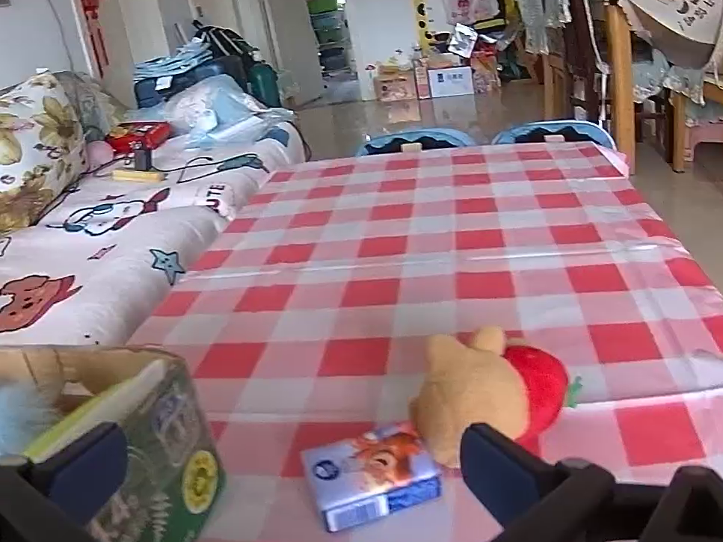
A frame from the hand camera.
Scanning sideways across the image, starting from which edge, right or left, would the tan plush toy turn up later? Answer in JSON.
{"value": "left"}

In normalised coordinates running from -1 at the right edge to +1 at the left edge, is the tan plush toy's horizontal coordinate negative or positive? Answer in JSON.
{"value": "negative"}

